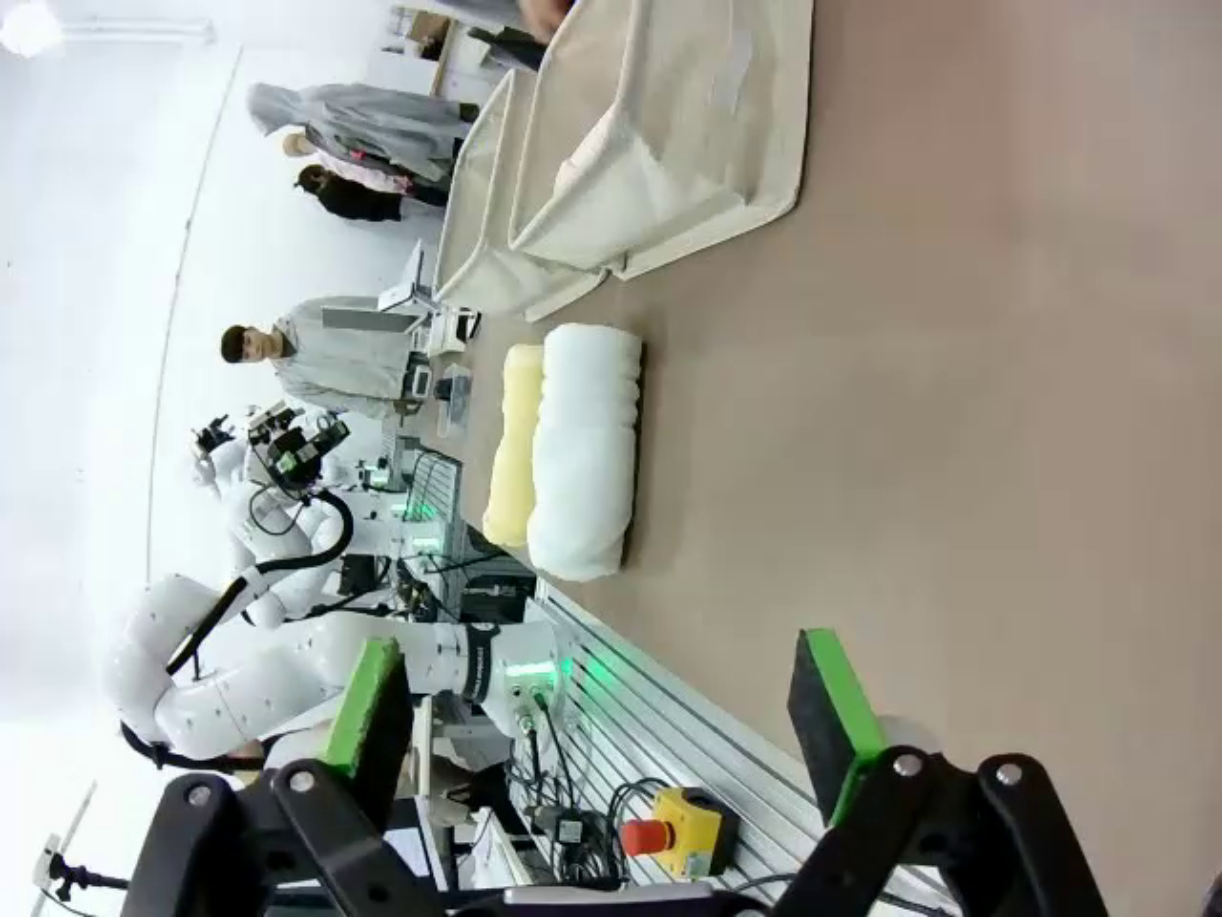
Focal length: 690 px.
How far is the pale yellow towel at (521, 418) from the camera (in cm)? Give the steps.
True span ≈ 20.6 cm
Endpoints: (504, 545), (531, 346)
Span in pixels = √((531 − 504)² + (545 − 346)²) = 201 px
Distance = focal length × true span ÷ span in pixels = 690 × 20.6 ÷ 201 = 70.7 cm
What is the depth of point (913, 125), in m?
0.316
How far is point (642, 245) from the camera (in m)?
0.536
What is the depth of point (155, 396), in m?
4.309
